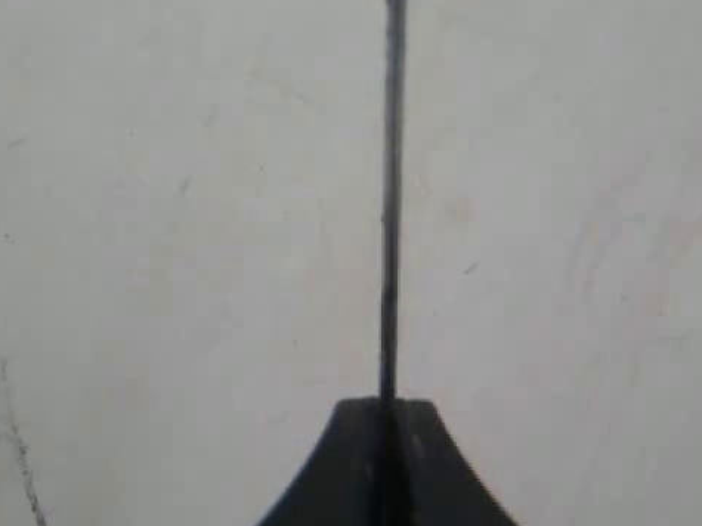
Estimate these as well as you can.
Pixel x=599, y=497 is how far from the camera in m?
Approximately 0.22 meters.
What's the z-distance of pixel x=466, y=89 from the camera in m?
About 0.20 meters from the camera.
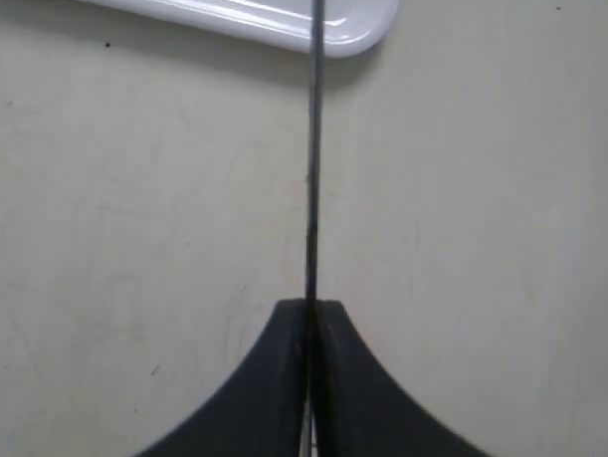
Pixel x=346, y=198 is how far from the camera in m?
Approximately 0.22 meters.
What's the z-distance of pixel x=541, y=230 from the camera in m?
About 0.25 meters from the camera.
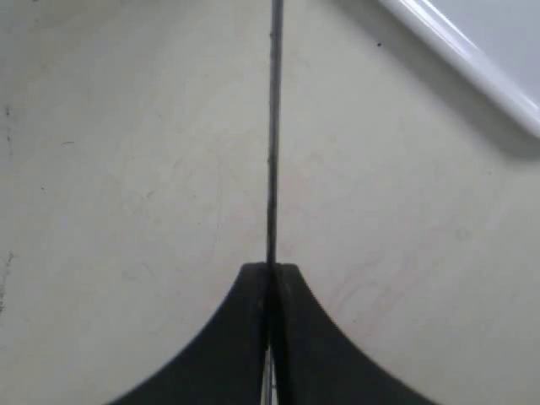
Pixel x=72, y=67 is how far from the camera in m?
Approximately 0.20 meters.
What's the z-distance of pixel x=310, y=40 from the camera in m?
About 0.21 meters from the camera.
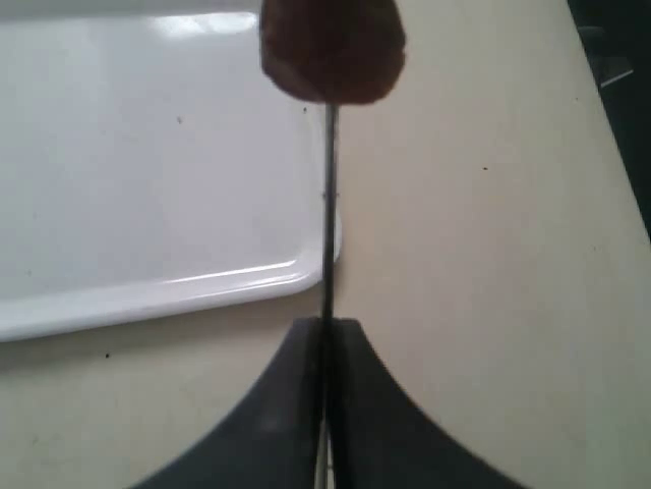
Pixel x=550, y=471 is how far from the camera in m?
Approximately 0.24 meters.
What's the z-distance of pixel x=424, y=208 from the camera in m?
About 0.28 meters from the camera.
